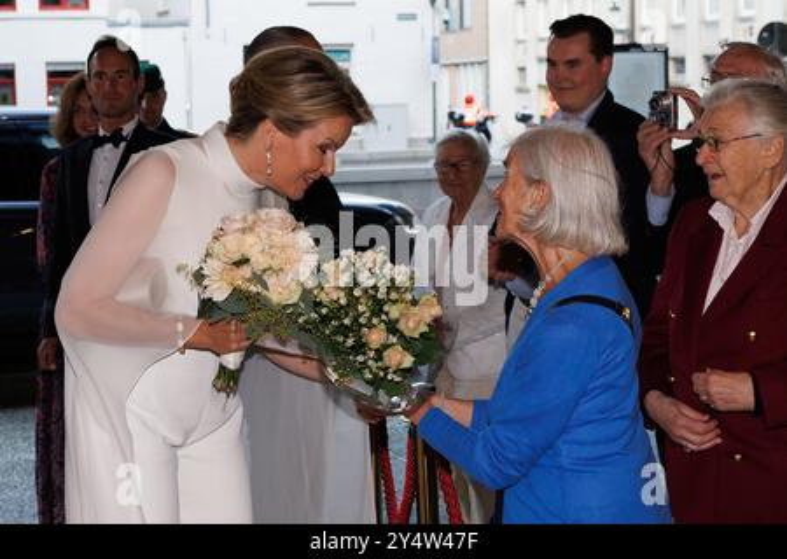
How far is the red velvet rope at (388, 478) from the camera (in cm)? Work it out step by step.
Endpoints: (383, 422), (388, 523)
Physical size: about 35.8 cm
Size in the image = sqrt((388 - 383)^2 + (523 - 422)^2) = 101 px
Focal length: about 1600 px
Distance from the camera = focal length * physical size / size in the image = 1600 * 35.8 / 101 = 567.1 cm
